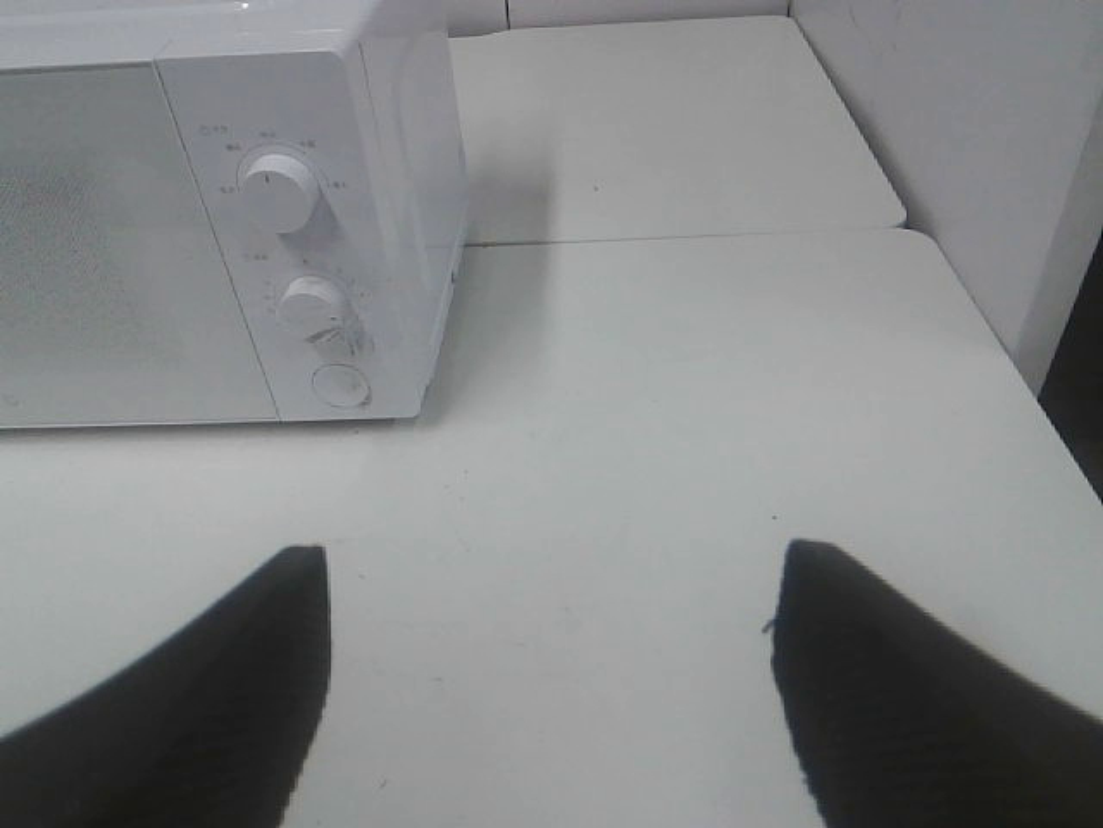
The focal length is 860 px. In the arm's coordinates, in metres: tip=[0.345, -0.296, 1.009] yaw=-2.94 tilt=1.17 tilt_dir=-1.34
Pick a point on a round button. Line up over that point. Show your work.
Round button: pixel (340, 385)
Spot straight below the gripper: below the picture
Gap right in the picture ~ -0.141 m
Gap up in the picture ~ 0.326 m
Picture right, in the arm's axes = (cos(yaw), sin(yaw)) = (cos(-2.94), sin(-2.94)) = (-0.980, -0.200)
Picture up, in the arm's axes = (-sin(yaw), cos(yaw)) = (0.200, -0.980)
Move = gap right * picture right + gap up * picture up = -0.141 * (-0.980, -0.200) + 0.326 * (0.200, -0.980) = (0.203, -0.291) m
Goal = tip + move = (0.345, -0.296) + (0.203, -0.291) = (0.548, -0.587) m
Length of the move = sqrt(0.203**2 + (-0.291)**2) = 0.355 m
Lined up before the move (within 0.02 m)? 0.355 >= 0.02, so no
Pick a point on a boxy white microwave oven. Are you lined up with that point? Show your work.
Boxy white microwave oven: pixel (226, 226)
Spot straight below the gripper: below the picture
Gap right in the picture ~ -0.180 m
Gap up in the picture ~ 0.335 m
Picture right, in the arm's axes = (cos(yaw), sin(yaw)) = (cos(-2.94), sin(-2.94)) = (-0.980, -0.200)
Picture up, in the arm's axes = (-sin(yaw), cos(yaw)) = (0.200, -0.980)
Move = gap right * picture right + gap up * picture up = -0.180 * (-0.980, -0.200) + 0.335 * (0.200, -0.980) = (0.243, -0.292) m
Goal = tip + move = (0.345, -0.296) + (0.243, -0.292) = (0.588, -0.588) m
Length of the move = sqrt(0.243**2 + (-0.292)**2) = 0.380 m
Lined up (within 0.02 m)? 0.380 >= 0.02, so no
